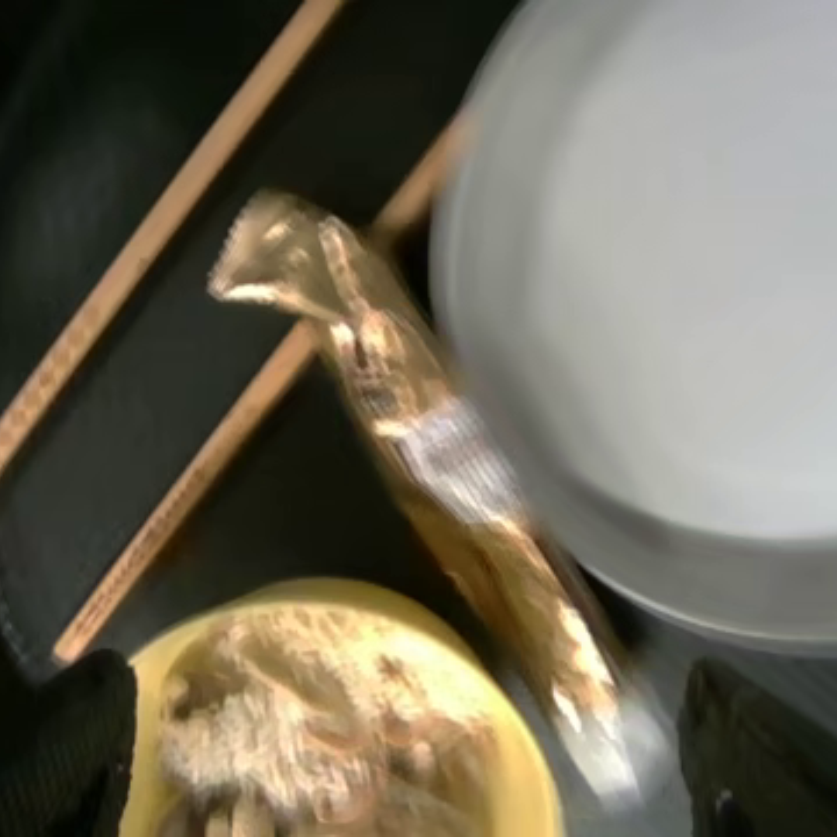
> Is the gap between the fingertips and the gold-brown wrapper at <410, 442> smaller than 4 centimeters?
No
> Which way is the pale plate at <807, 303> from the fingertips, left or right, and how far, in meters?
For the pale plate at <807, 303>: 0.105 meters right.
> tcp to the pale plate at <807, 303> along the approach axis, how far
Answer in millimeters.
119 millimeters in the pointing direction.
